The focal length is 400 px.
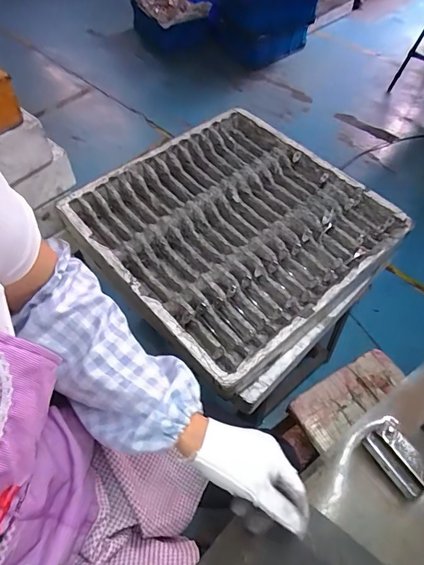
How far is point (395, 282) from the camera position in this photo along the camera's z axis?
157.6cm

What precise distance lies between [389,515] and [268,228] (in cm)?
56.0

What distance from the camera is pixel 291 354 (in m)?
0.773

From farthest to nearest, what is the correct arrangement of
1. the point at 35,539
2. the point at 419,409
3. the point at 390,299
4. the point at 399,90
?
the point at 399,90, the point at 390,299, the point at 419,409, the point at 35,539

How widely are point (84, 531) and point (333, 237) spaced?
0.701m

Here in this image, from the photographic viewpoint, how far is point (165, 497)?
1.677 feet

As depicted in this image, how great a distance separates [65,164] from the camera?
81.5 cm

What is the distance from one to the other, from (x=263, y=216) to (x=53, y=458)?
0.642 meters

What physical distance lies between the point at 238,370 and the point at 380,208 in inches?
19.94

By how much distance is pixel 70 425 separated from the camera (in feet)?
1.422

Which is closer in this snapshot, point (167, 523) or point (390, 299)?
point (167, 523)

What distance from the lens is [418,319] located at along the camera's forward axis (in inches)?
58.34

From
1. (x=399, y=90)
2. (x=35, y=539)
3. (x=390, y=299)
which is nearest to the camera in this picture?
(x=35, y=539)

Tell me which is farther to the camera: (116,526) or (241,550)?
(116,526)

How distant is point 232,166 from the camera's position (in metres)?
0.978

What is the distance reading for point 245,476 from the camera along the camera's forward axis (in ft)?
1.161

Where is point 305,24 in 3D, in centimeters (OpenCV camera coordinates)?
(56.9, -157.3, 243.1)

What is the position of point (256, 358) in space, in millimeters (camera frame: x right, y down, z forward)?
(74, 126, 656)

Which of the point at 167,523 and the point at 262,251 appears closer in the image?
the point at 167,523

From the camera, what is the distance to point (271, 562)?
38.6 centimetres

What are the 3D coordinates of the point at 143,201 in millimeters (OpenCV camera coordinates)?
(-160, -189, 922)

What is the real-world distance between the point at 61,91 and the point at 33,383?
2648mm

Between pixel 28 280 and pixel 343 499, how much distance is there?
0.404 meters
